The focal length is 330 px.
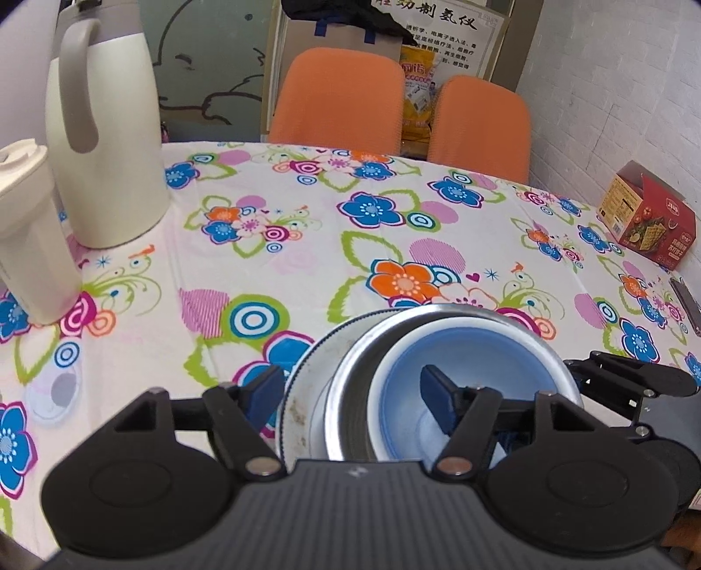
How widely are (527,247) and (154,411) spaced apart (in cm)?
43.9

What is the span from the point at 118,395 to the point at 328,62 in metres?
0.909

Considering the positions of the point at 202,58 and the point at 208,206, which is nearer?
the point at 208,206

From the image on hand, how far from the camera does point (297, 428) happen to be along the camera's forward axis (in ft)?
0.499

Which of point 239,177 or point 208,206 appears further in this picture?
point 239,177

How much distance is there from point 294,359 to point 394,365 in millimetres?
93

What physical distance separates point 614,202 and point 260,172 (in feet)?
2.220

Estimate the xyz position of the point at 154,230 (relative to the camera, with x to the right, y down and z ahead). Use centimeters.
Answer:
(-21.9, -6.4, 28.9)

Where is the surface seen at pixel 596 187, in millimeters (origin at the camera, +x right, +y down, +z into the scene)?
(726, -324, 783)

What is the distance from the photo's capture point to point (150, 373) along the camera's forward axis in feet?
0.618

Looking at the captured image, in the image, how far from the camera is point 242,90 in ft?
3.836

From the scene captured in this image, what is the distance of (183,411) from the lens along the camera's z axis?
8.0cm

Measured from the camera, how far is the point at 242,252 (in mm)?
291

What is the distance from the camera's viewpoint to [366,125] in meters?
0.823

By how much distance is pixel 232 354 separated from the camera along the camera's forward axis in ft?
0.709

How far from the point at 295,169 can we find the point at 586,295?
426 millimetres

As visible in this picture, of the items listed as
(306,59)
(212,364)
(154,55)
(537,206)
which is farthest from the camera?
(154,55)

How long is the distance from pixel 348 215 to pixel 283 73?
969mm

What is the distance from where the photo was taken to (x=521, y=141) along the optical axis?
35.81 inches

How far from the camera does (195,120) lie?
4.028 ft

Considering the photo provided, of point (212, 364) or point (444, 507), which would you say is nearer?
point (444, 507)

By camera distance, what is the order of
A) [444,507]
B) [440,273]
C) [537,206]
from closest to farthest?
[444,507], [440,273], [537,206]

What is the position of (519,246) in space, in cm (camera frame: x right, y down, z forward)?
(20.7, -6.0, 39.4)
